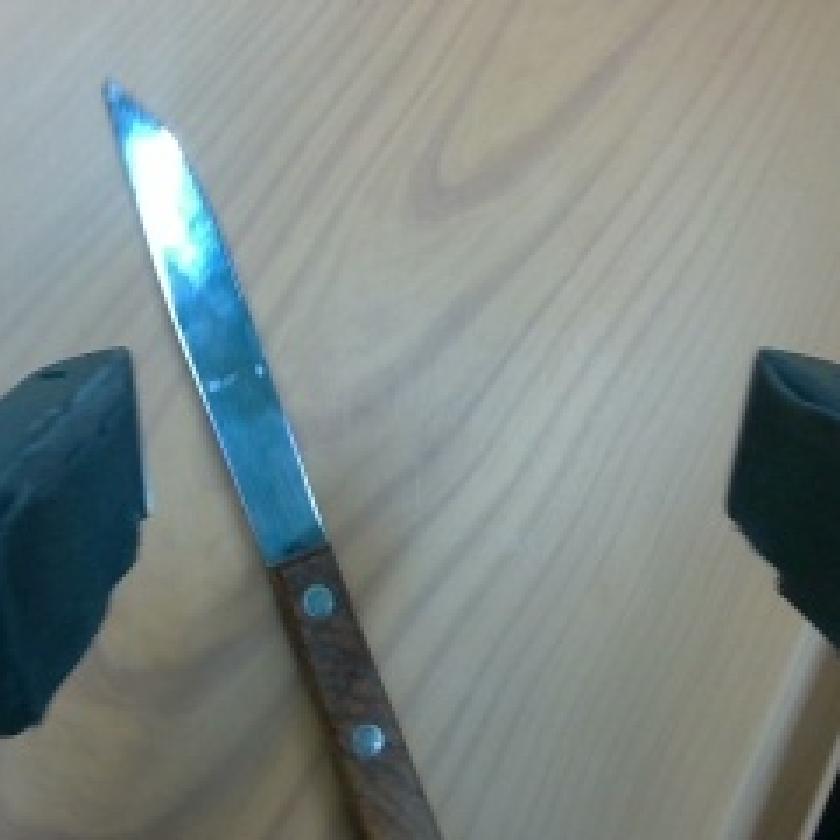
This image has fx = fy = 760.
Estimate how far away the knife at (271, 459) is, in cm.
15.9
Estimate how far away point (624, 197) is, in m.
0.19
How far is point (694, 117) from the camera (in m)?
0.20
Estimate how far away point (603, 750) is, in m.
0.17
